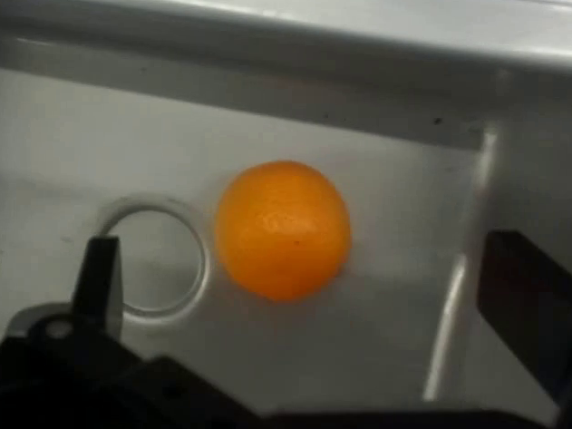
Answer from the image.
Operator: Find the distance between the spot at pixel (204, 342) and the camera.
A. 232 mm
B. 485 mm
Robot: A.
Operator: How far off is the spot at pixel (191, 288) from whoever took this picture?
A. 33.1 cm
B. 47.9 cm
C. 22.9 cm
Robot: C.
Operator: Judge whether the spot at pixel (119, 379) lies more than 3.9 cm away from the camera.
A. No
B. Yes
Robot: B.
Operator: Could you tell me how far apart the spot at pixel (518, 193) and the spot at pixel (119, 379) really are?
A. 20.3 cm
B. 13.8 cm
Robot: B.
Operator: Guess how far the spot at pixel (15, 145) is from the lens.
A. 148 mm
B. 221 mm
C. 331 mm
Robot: B.
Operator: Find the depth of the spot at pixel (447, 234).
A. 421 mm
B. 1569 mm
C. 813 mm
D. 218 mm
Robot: D.
